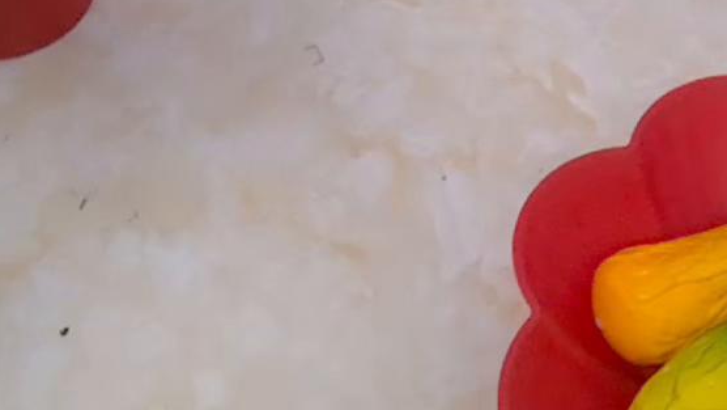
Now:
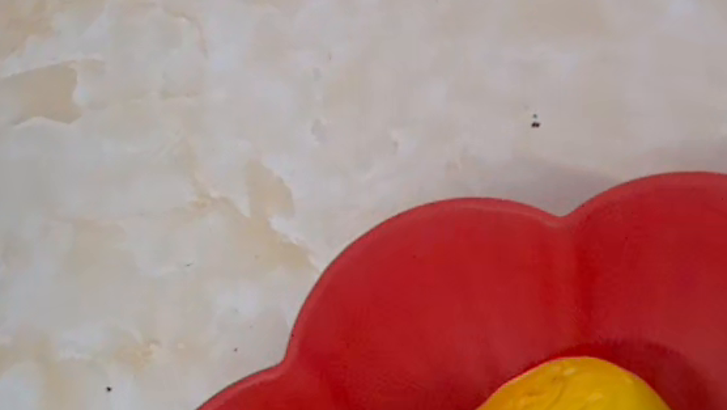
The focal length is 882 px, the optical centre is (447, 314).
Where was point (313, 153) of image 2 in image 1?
[600, 61]
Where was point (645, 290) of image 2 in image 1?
out of view
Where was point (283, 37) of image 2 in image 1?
out of view
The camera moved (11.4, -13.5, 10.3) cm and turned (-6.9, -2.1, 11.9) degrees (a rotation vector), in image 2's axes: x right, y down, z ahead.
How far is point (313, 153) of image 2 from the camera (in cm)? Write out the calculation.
Same point in image 1: (600, 61)
Lens distortion: small, but non-square pixels can throw off triangulation
Estimated depth ≈ 33.3 cm
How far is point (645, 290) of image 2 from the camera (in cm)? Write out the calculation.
Same point in image 1: out of view, so can't triangulate
Estimated depth ≈ 25.3 cm
